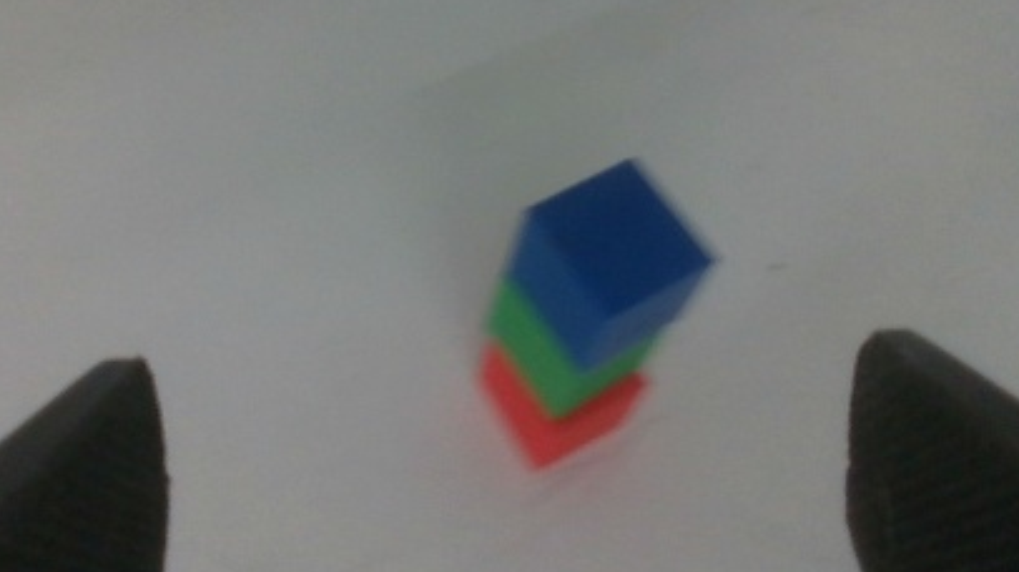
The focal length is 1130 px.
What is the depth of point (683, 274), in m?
0.399
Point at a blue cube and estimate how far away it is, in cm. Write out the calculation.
Pixel: (611, 259)
Opposite edges: (557, 196), (658, 331)
Apparent span = √((658 − 557)² + (331 − 196)²) = 169 px
Physical span ≈ 6.5 cm
Distance from the camera = focal length × physical span / apparent span = 1130 × 6.5 / 169 = 43.5 cm
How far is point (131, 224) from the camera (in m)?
0.567
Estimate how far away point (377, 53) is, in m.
0.647
